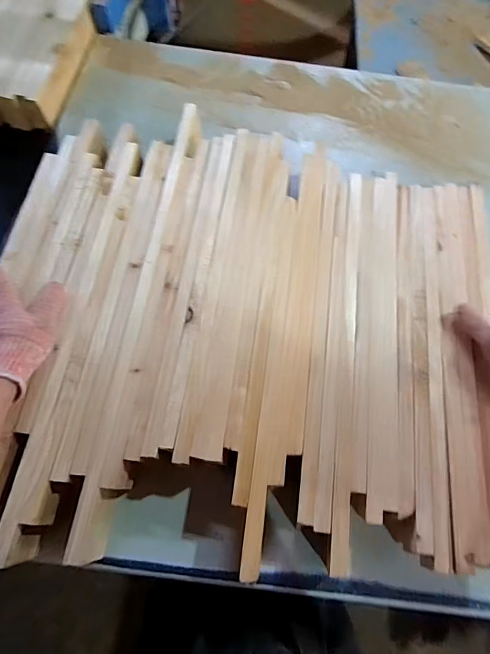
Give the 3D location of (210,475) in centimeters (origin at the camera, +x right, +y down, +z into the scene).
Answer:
(-3.8, 18.5, 52.5)

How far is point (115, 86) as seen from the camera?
793 millimetres

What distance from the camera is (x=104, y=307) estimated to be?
1.827 ft

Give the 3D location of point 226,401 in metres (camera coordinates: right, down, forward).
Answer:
(-0.017, 0.088, 0.498)

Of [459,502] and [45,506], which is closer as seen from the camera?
[459,502]

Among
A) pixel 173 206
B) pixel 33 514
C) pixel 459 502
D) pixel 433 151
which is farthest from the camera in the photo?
pixel 433 151

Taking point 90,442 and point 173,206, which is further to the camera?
point 173,206

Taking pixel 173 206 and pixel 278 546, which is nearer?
pixel 278 546

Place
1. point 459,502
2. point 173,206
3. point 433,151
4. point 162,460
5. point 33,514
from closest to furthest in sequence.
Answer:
point 459,502 → point 33,514 → point 162,460 → point 173,206 → point 433,151

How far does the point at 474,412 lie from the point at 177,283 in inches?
16.10

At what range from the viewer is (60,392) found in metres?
0.515

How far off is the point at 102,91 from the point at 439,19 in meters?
1.161

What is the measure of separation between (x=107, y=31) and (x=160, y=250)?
0.602m

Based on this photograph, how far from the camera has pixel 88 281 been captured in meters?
0.571

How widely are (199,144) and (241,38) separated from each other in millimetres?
1327

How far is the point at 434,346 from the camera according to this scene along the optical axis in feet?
1.641

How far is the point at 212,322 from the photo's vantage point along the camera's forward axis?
0.536m

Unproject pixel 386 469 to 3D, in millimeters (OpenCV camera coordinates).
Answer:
(166, 163, 458)

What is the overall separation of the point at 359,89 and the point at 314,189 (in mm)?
328

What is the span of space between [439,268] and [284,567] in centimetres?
43.4

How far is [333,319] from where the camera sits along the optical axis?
1.744ft

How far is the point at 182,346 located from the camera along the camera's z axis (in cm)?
52.6

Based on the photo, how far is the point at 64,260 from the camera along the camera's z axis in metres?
0.583
